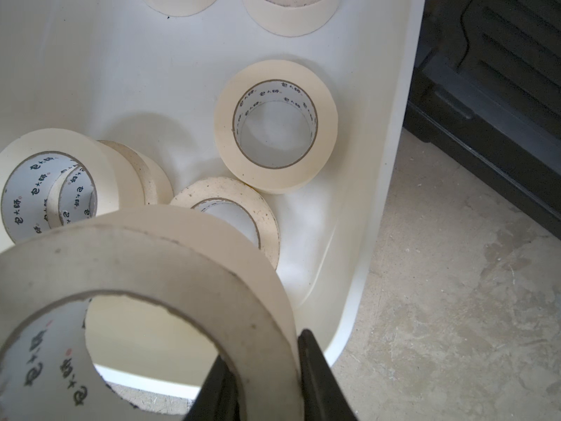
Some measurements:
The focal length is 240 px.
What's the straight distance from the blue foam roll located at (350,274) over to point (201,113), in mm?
I can't find the blue foam roll in this picture.

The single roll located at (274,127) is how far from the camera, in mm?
259 mm from the camera.

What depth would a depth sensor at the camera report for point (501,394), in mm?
That's 255 mm.

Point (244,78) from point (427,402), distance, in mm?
About 357 mm.

